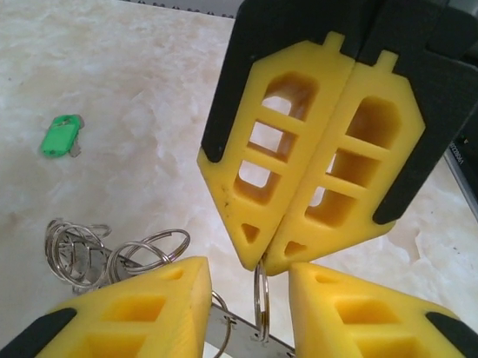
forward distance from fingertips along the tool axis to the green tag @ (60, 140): 19 cm
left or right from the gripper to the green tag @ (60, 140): left
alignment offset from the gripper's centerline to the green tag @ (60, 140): left by 16 cm; down by 4 cm
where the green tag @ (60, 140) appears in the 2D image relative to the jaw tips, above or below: above
